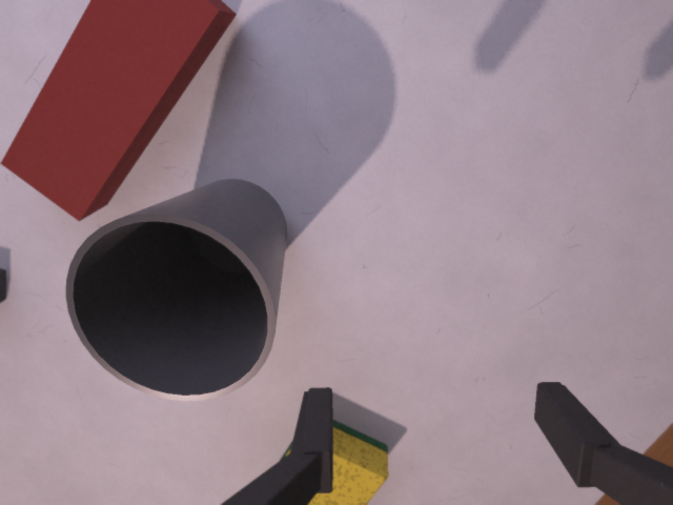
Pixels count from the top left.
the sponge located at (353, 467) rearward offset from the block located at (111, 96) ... 7.9 centimetres.
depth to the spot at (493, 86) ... 24.5 centimetres.
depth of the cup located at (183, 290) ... 26.2 centimetres.
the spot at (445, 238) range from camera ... 27.7 centimetres.
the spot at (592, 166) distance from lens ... 25.6 centimetres.
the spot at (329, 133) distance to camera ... 26.0 centimetres.
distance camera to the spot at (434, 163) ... 26.2 centimetres.
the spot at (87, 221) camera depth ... 29.1 centimetres.
